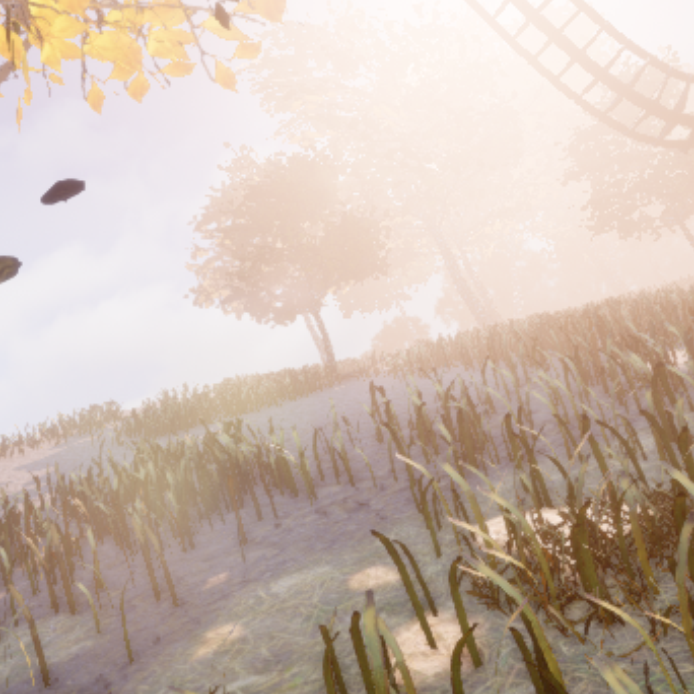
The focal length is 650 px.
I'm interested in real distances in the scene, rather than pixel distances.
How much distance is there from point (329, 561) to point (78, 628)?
10.1 ft

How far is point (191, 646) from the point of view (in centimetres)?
678

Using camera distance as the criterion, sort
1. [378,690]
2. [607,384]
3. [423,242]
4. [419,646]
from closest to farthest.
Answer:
[378,690]
[419,646]
[607,384]
[423,242]

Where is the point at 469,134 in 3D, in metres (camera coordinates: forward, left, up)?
(36.61, -7.12, 12.52)

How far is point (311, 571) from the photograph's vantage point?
7.73 meters

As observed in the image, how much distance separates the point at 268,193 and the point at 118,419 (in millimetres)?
15279

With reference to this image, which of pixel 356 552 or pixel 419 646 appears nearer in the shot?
pixel 419 646

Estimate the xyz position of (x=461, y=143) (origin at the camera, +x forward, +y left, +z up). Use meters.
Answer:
(38.86, -7.04, 12.77)

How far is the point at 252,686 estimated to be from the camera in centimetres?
574

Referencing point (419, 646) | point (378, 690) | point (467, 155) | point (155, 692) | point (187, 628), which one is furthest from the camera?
point (467, 155)

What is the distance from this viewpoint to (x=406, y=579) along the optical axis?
18.0ft

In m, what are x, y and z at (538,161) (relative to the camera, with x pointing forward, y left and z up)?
(53.91, -16.18, 16.02)

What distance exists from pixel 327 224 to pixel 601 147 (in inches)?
567

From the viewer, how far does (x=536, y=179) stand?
170ft

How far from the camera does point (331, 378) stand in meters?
31.6

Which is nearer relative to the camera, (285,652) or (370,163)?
(285,652)

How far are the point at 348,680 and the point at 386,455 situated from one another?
6.35m

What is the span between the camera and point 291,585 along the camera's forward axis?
751 centimetres

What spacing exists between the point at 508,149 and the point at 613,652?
130 ft

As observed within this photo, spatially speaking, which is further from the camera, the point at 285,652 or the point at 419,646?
the point at 285,652

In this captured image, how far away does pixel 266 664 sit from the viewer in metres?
6.02

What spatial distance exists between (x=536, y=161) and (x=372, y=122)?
2025cm

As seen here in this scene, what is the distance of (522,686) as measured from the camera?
479 cm
